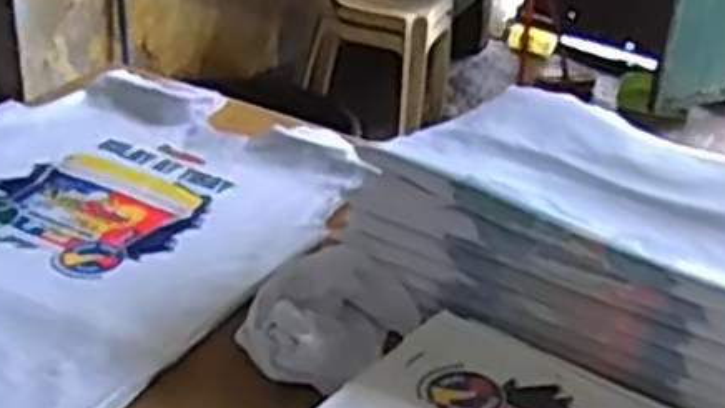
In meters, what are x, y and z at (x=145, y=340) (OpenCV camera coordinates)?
(-0.224, 0.141, 1.215)

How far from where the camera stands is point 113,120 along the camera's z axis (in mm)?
1659

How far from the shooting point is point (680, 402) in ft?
3.786

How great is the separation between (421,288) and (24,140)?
2.098 ft

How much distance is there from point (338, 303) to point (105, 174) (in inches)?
16.75

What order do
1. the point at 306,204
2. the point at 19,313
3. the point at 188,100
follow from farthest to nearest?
the point at 188,100, the point at 306,204, the point at 19,313

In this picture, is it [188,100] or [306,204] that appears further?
[188,100]

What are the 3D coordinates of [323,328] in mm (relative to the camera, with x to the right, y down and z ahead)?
(-39, 127, 1185)

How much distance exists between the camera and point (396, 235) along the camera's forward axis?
126.3 cm

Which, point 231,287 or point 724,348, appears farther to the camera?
point 231,287

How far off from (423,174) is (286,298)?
0.649 feet

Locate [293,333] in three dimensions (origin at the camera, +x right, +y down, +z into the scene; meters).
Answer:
(-0.069, 0.131, 1.181)

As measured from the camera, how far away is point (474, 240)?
4.018 ft

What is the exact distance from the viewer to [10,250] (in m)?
1.374

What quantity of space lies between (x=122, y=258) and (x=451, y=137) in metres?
0.405

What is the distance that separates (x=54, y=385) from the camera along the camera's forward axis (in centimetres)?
114.5

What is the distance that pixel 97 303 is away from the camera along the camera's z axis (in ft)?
4.167

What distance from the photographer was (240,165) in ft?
5.120

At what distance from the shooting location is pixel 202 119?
1673mm

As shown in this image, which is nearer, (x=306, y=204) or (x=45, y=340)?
(x=45, y=340)

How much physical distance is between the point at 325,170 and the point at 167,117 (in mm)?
293

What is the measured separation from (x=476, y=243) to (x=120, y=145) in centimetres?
60.0

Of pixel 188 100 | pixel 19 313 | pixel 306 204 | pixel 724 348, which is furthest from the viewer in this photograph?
pixel 188 100
